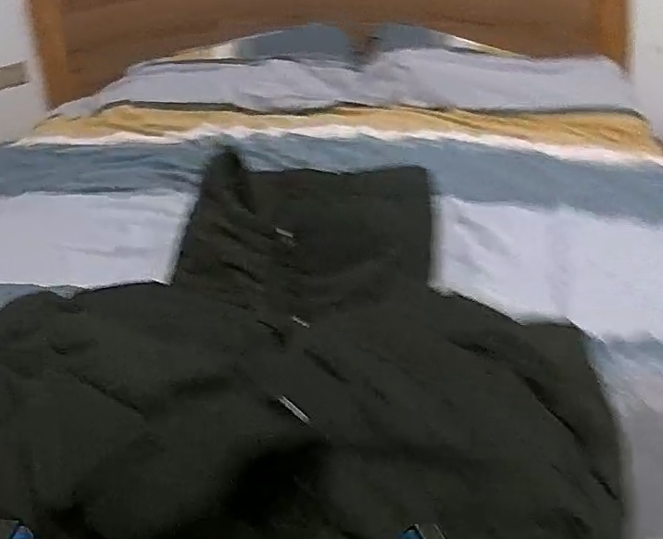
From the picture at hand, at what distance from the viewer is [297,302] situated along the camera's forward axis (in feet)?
1.65

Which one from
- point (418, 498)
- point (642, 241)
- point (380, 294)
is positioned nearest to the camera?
point (418, 498)

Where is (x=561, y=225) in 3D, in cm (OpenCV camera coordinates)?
(31.9, -7.0, 74.6)

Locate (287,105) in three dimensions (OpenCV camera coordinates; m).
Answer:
(-0.094, -0.402, 1.356)

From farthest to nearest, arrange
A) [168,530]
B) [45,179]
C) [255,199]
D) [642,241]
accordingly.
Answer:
[45,179], [642,241], [255,199], [168,530]

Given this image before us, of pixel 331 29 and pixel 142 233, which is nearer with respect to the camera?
pixel 142 233

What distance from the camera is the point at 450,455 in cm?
27.7

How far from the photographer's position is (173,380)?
265mm

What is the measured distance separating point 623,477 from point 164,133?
116.8 centimetres

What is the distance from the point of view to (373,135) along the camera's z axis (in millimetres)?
1129

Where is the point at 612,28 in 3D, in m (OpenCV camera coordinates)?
(0.861, -0.744, 1.458)

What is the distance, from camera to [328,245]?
0.53 metres

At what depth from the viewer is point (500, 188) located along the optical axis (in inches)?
34.18

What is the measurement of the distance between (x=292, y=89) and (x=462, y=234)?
2.700ft

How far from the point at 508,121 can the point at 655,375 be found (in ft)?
2.90

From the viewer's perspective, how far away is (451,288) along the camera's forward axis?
59.6 centimetres

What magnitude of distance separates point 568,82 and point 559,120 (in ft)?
0.49

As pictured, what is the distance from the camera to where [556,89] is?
1284 mm

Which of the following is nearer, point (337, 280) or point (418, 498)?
point (418, 498)

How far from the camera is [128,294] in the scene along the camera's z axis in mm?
504

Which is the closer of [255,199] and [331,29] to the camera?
[255,199]

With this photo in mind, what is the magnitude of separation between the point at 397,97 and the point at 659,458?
43.51 inches

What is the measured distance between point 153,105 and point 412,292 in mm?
1118
